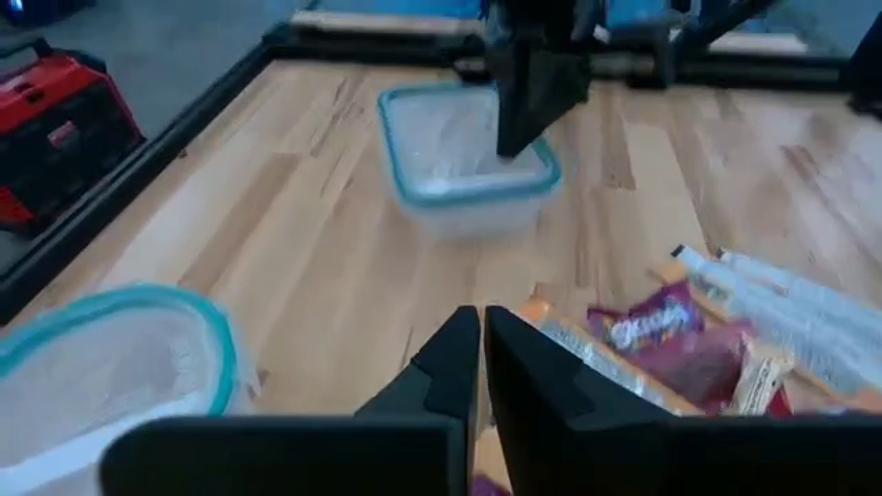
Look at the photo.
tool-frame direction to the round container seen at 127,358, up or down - down
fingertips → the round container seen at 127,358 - 0.174 m
